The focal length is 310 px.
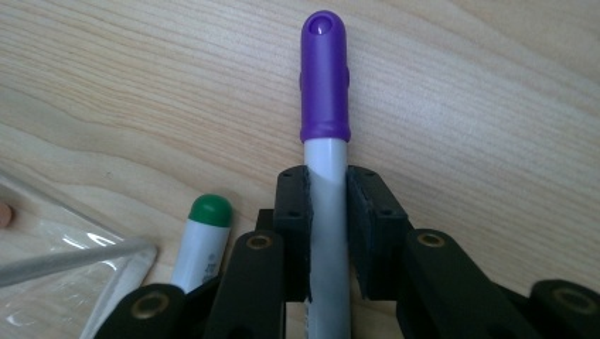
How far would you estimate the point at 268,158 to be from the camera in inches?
4.65

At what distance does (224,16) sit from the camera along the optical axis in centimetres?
12.7

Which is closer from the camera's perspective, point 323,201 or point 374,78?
point 323,201

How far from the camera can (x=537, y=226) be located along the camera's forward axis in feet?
0.344

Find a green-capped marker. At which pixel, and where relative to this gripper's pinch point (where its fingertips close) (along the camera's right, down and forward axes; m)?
[205,233], offset (-0.040, 0.015, -0.009)

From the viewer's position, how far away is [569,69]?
0.109 metres

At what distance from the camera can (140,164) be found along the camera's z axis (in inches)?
4.87

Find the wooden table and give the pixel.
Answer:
[497, 106]

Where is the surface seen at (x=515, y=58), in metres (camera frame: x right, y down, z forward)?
(0.079, -0.041, 0.112)

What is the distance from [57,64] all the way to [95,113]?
0.100ft

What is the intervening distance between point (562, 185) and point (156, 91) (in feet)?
0.512

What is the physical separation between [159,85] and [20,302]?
10.3cm

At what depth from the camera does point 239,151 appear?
0.392 feet

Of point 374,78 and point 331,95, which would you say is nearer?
point 331,95

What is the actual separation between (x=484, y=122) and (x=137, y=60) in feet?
0.458

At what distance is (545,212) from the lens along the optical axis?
10.5 cm

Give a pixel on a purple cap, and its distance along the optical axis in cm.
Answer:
[326,78], 8.6 cm

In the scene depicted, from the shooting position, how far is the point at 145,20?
13.1 centimetres

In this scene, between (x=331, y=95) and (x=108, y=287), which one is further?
(x=108, y=287)

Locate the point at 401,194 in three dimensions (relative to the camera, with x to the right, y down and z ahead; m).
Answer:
(0.037, 0.009, 0.111)
